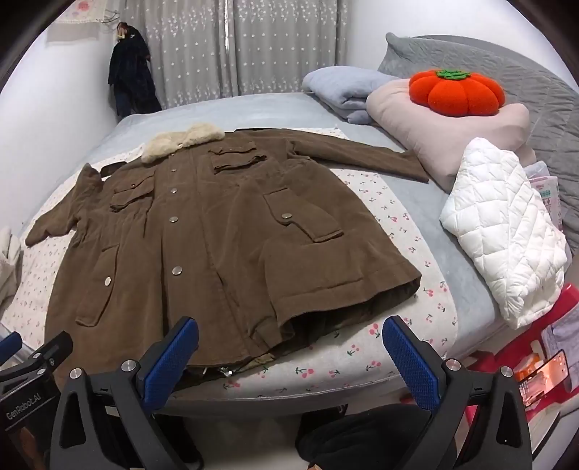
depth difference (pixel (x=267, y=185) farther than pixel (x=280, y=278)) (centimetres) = 15.0
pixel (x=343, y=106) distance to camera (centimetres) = 73.1
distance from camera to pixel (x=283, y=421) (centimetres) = 52.9
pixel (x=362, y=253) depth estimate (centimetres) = 25.8
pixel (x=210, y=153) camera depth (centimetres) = 49.2
